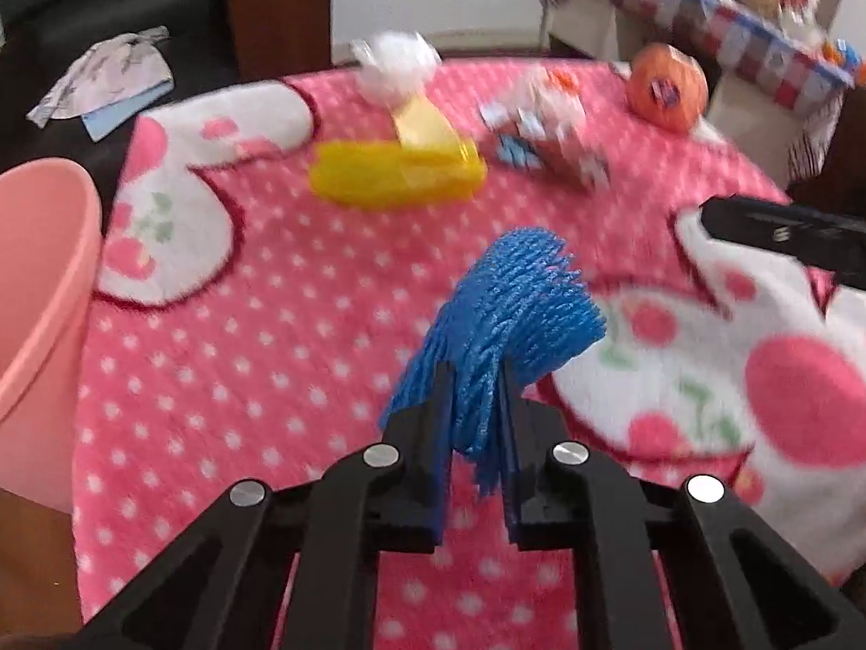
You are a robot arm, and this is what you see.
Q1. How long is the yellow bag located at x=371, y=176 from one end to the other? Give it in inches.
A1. I'd guess 3.8 in.

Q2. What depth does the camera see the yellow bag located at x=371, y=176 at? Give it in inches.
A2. Roughly 9.0 in from the viewpoint.

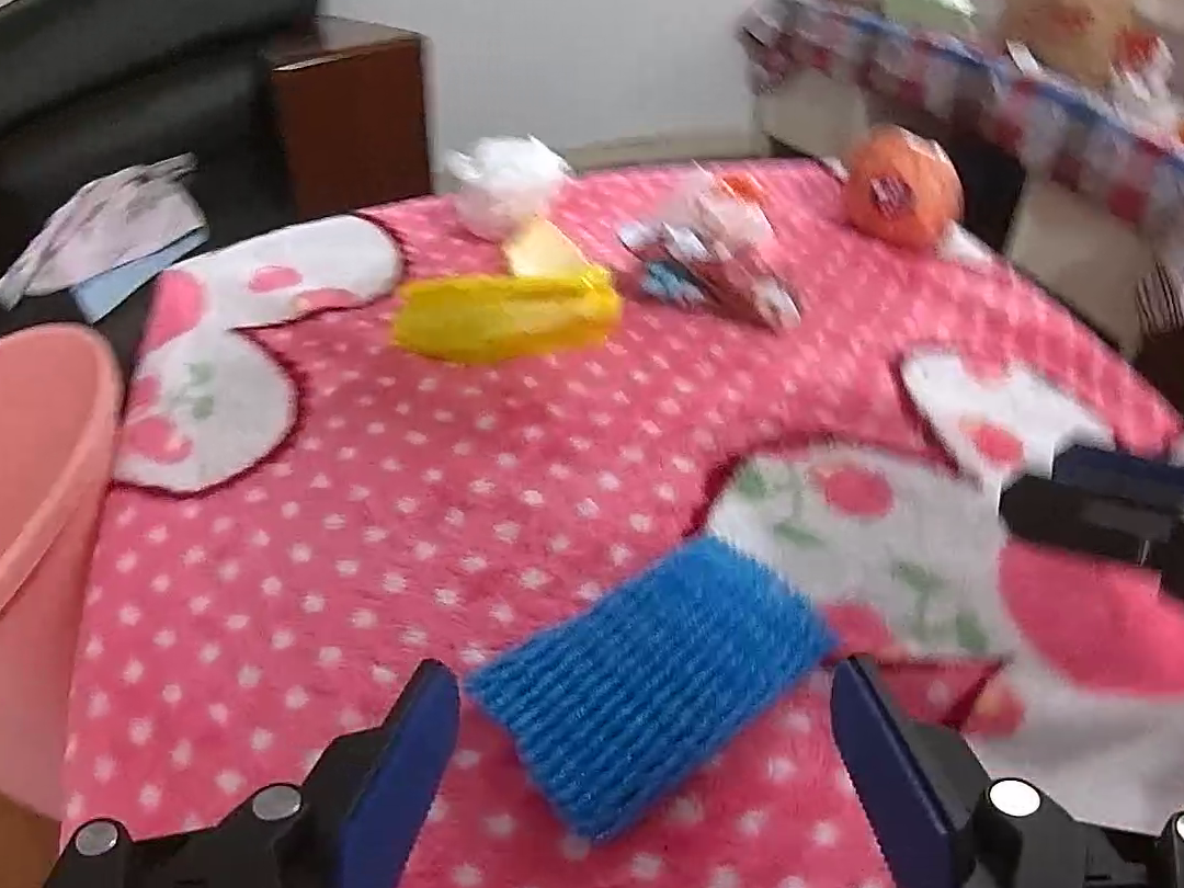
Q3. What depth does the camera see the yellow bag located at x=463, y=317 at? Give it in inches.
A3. Roughly 10.6 in from the viewpoint.

